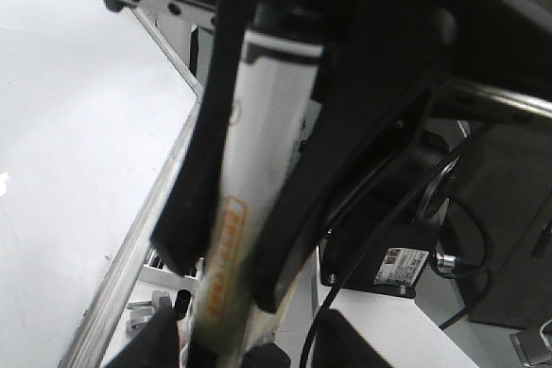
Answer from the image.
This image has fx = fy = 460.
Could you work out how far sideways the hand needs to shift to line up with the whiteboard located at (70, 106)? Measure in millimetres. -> Close to 121mm left.
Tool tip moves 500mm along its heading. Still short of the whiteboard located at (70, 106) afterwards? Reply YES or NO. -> NO.
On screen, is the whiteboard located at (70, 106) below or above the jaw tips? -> In the 2D image, the whiteboard located at (70, 106) is above the jaw tips.
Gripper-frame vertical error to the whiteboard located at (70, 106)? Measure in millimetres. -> Shift 24mm up.
